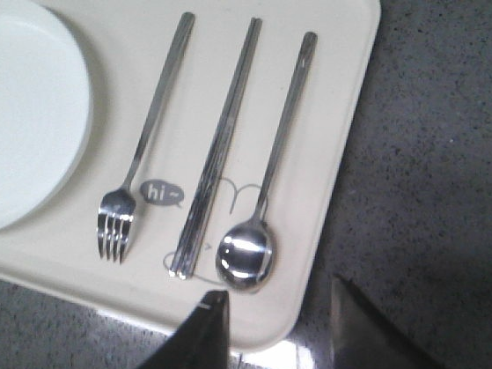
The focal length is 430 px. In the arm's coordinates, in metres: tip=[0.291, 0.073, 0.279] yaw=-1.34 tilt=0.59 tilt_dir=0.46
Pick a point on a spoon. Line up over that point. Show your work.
Spoon: at (245, 253)
Going straight down, the gripper lands at: (324, 306)
Error right in the picture ≈ -0.048 m
Error up in the picture ≈ 0.035 m
Picture right, in the arm's axes = (cos(yaw), sin(yaw)) = (cos(-1.34), sin(-1.34)) = (0.229, -0.973)
Picture up, in the arm's axes = (-sin(yaw), cos(yaw)) = (0.973, 0.229)
Move = error right × picture right + error up × picture up = -0.048 × (0.229, -0.973) + 0.035 × (0.973, 0.229) = (0.023, 0.055) m
Target = tip + move = (0.291, 0.073) + (0.023, 0.055) = (0.314, 0.128) m
Distance to move = √(0.023² + 0.055²) = 0.060 m
Lined up before moving (within 0.02 m)? 0.060 ≥ 0.02, so no
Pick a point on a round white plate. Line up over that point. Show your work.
Round white plate: at (43, 94)
Going straight down, the gripper lands at: (324, 306)
Error right in the picture ≈ -0.195 m
Error up in the picture ≈ 0.155 m
Picture right, in the arm's axes = (cos(yaw), sin(yaw)) = (cos(-1.34), sin(-1.34)) = (0.229, -0.973)
Picture up, in the arm's axes = (-sin(yaw), cos(yaw)) = (0.973, 0.229)
Move = error right × picture right + error up × picture up = -0.195 × (0.229, -0.973) + 0.155 × (0.973, 0.229) = (0.106, 0.225) m
Target = tip + move = (0.291, 0.073) + (0.106, 0.225) = (0.397, 0.298) m
Distance to move = √(0.106² + 0.225²) = 0.249 m
Lined up before moving (within 0.02 m)? 0.249 ≥ 0.02, so no
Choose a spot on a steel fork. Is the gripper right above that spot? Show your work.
Steel fork: at (115, 213)
Going straight down, the gripper lands at: (324, 306)
Error right in the picture ≈ -0.134 m
Error up in the picture ≈ 0.063 m
Picture right, in the arm's axes = (cos(yaw), sin(yaw)) = (cos(-1.34), sin(-1.34)) = (0.229, -0.973)
Picture up, in the arm's axes = (-sin(yaw), cos(yaw)) = (0.973, 0.229)
Move = error right × picture right + error up × picture up = -0.134 × (0.229, -0.973) + 0.063 × (0.973, 0.229) = (0.031, 0.145) m
Target = tip + move = (0.291, 0.073) + (0.031, 0.145) = (0.322, 0.218) m
Distance to move = √(0.031² + 0.145²) = 0.148 m
Lined up (within 0.02 m)? 0.148 ≥ 0.02, so no
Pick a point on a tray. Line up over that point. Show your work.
Tray: at (47, 254)
Going straight down, the gripper lands at: (324, 306)
Error right in the picture ≈ -0.188 m
Error up in the picture ≈ 0.039 m
Picture right, in the arm's axes = (cos(yaw), sin(yaw)) = (cos(-1.34), sin(-1.34)) = (0.229, -0.973)
Picture up, in the arm's axes = (-sin(yaw), cos(yaw)) = (0.973, 0.229)
Move = error right × picture right + error up × picture up = -0.188 × (0.229, -0.973) + 0.039 × (0.973, 0.229) = (-0.005, 0.192) m
Target = tip + move = (0.291, 0.073) + (-0.005, 0.192) = (0.286, 0.265) m
Distance to move = √((-0.005)² + 0.192²) = 0.192 m
Lined up before moving (within 0.02 m)? 0.192 ≥ 0.02, so no
